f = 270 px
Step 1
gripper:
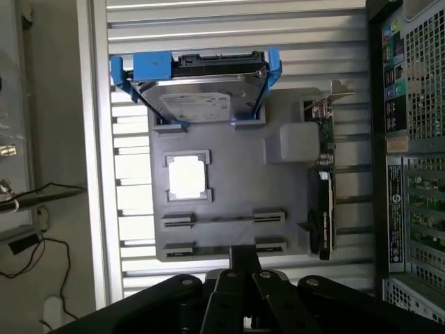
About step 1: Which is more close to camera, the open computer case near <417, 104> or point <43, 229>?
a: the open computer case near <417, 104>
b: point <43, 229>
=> a
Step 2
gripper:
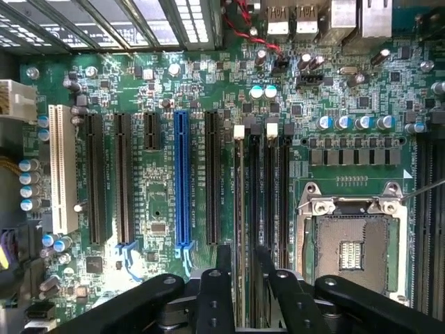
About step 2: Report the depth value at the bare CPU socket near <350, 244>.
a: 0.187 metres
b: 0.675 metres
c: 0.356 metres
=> a
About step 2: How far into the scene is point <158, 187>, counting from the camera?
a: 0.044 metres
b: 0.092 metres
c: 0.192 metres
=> c
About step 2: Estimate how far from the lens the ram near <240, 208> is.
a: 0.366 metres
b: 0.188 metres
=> b
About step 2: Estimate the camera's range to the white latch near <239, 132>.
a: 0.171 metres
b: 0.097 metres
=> a
